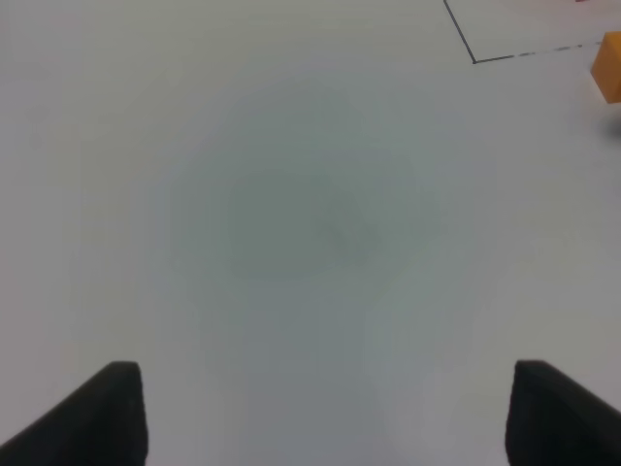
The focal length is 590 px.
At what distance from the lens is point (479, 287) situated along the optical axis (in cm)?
39.3

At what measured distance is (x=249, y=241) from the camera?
0.426 m

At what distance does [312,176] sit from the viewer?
0.456 meters

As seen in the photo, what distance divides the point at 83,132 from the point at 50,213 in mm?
84

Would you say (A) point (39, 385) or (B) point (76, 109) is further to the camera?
(B) point (76, 109)

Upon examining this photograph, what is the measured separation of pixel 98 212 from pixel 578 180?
0.359 m

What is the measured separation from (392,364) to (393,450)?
5.1 centimetres

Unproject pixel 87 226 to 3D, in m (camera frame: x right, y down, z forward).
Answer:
(-0.165, -0.002, 0.443)

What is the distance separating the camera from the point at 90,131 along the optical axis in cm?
50.0

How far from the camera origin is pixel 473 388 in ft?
1.164

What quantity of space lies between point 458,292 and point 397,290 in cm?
4.0

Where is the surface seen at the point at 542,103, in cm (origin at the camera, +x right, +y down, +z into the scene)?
(19.1, -10.3, 48.6)

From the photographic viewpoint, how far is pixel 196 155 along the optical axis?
476mm

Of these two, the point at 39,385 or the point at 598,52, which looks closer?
the point at 39,385

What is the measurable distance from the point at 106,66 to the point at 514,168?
0.370 meters

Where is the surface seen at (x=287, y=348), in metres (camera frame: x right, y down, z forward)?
(-0.014, 0.076, 0.377)

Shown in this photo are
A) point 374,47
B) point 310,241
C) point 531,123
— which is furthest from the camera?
point 374,47

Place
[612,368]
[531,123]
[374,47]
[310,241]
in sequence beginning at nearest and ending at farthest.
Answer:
[612,368] < [310,241] < [531,123] < [374,47]

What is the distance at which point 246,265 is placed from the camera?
0.414 m

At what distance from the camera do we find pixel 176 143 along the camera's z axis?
486 millimetres

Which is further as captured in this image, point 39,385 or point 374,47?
point 374,47

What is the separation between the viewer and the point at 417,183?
0.446 meters

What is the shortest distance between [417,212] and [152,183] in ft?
0.674
